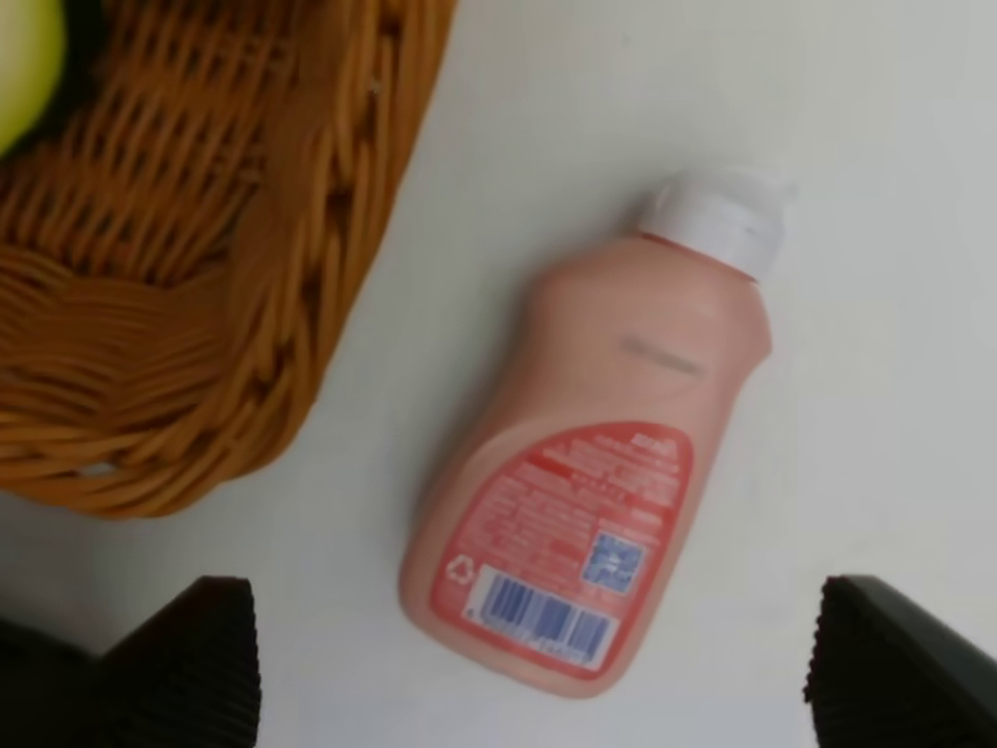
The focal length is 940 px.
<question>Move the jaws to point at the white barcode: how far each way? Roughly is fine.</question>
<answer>right 4mm, then down 37mm</answer>
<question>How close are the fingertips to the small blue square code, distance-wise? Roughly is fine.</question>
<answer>approximately 60mm</answer>
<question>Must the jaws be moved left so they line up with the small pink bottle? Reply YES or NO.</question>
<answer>NO</answer>
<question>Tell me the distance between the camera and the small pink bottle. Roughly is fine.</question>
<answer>approximately 180mm</answer>
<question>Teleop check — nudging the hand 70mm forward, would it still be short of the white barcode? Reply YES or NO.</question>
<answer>NO</answer>
